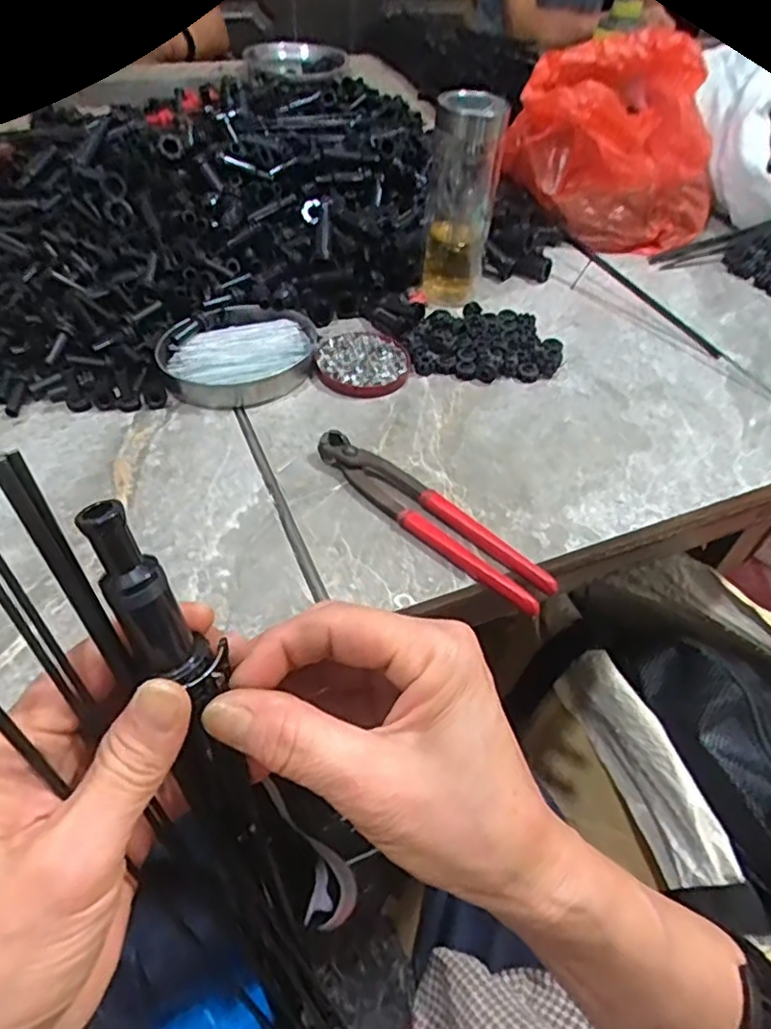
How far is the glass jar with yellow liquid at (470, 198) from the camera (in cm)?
63.4
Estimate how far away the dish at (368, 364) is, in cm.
57.7
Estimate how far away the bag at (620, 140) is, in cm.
81.0
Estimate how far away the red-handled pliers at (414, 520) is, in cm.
45.3
